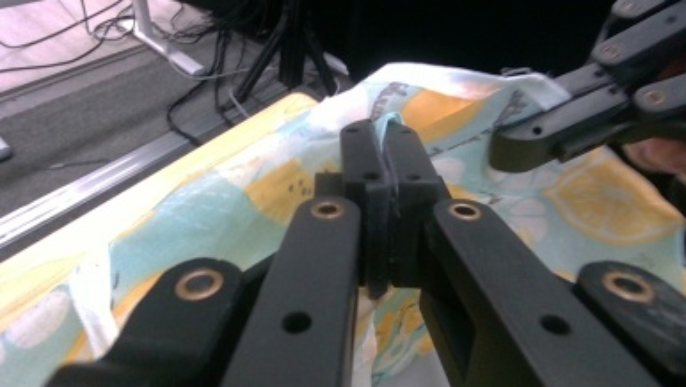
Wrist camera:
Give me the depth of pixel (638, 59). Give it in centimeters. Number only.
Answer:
13.4
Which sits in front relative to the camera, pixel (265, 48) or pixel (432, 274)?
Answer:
pixel (432, 274)
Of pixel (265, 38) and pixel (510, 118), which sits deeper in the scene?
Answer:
pixel (265, 38)
